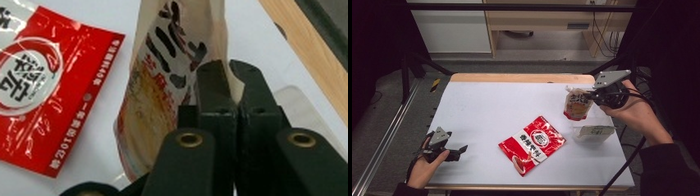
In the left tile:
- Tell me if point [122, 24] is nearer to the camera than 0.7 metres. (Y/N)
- Y
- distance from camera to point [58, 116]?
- 311 millimetres
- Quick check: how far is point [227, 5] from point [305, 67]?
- 140 millimetres
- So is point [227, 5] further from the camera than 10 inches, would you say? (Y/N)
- Y
